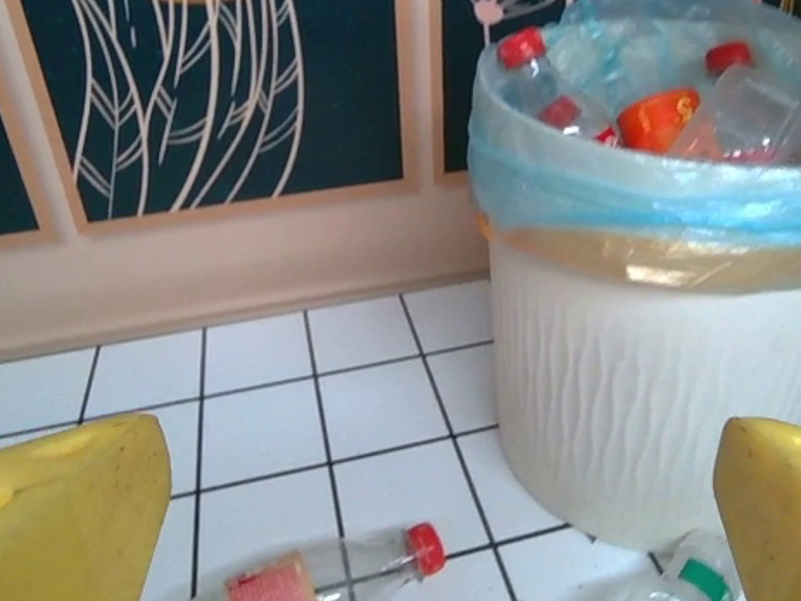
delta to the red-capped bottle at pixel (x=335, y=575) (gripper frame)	Left: 2.6 in / down: 13.8 in / forward: 8.8 in
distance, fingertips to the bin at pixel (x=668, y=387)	12.4 in
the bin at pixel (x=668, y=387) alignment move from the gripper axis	Right: 5.0 in / down: 7.3 in
